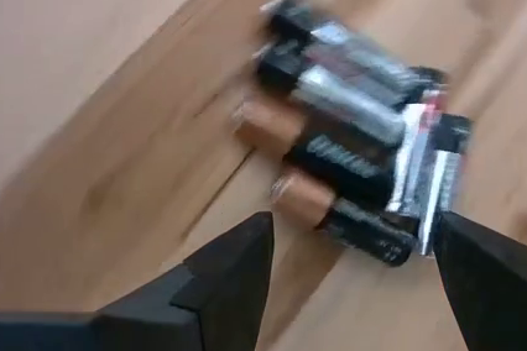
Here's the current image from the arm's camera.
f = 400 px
Measured only along the gripper's pointing direction, how far away from the fingertips is the black-and-copper Duracell battery at [304, 199], in centimetres? Something like 1.3 cm.
Side of the black-and-copper Duracell battery at [304, 199] with respect to the end effector: left or right? Hmm, left.
As viewed from the wrist camera, by how much is the black-and-copper Duracell battery at [304, 199] above or below the gripper's line, in centimetres? The black-and-copper Duracell battery at [304, 199] is 0.4 cm up.
